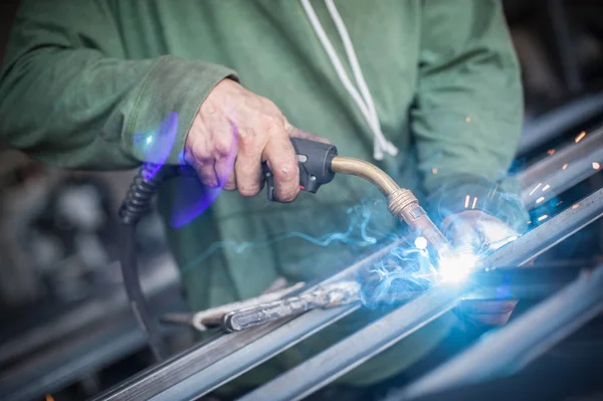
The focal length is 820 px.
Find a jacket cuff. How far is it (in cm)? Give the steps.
Position in the image: (167, 108)
Opposite edges: (133, 156), (201, 61)
Apparent span = sqrt((201 - 133)**2 + (156 - 61)**2) = 117 px
Real span ~ 11.1 cm
Depth = focal length * real span / apparent span = 820 * 11.1 / 117 = 77.8 cm
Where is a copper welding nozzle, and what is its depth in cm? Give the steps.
Position in the image: (395, 200)
Opposite edges: (336, 156), (449, 247)
Apparent span = sqrt((449 - 336)**2 + (247 - 156)**2) = 145 px
Real span ~ 13.3 cm
Depth = focal length * real span / apparent span = 820 * 13.3 / 145 = 75.2 cm
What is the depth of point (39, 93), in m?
0.854
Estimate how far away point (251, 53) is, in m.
0.942
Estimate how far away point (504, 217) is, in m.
0.854
